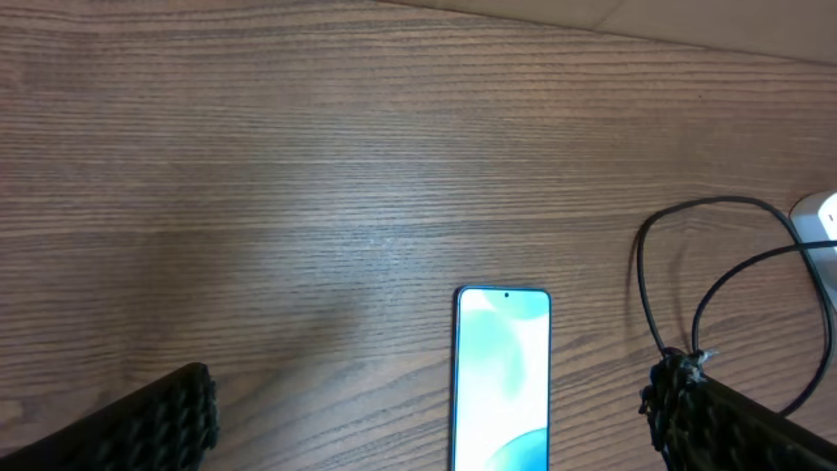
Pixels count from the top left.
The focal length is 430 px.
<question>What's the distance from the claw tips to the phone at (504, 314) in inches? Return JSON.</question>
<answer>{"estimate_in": 8.8}</answer>
